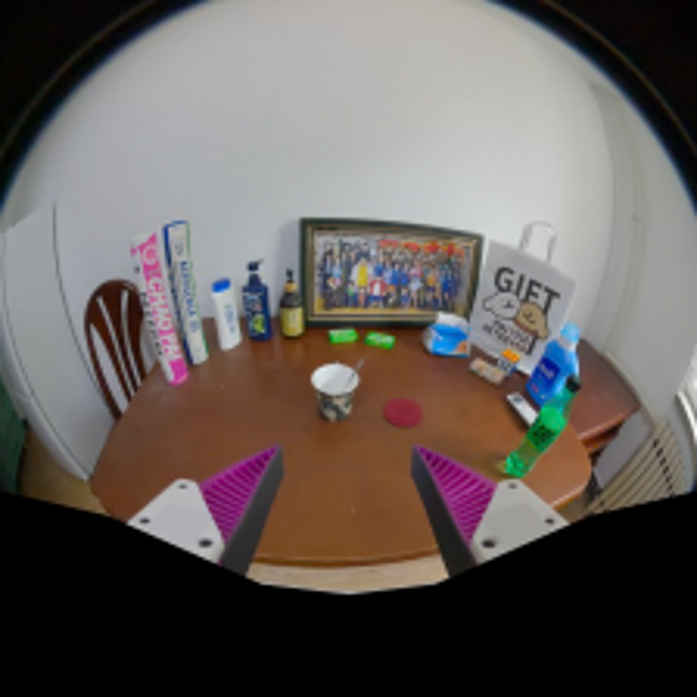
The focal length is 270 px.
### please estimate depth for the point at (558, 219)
It's 801 mm away.

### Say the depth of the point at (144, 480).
The depth is 370 mm.

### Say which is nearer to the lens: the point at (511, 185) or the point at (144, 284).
Pretty sure it's the point at (144, 284).

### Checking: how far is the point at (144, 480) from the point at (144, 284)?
Close to 413 mm.

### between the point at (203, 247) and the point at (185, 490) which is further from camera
Probably the point at (203, 247).

